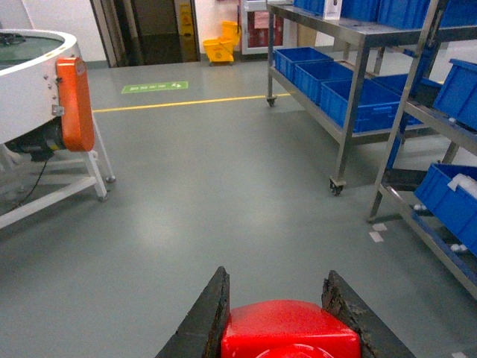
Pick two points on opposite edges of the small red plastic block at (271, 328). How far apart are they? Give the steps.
True size ≈ 3.0 cm
Endpoints: (226, 328), (349, 328)
Apparent size = 349 − 226 = 123 px
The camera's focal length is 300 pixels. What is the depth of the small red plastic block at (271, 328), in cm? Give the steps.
Depth = focal length × true size ÷ apparent size = 300 × 3.0 ÷ 123 = 7.3 cm
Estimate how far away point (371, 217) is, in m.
1.571
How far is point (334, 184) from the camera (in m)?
1.740
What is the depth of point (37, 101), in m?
1.254
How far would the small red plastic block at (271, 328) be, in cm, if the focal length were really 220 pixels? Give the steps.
Depth = focal length × true size ÷ apparent size = 220 × 3.0 ÷ 123 = 5.4 cm
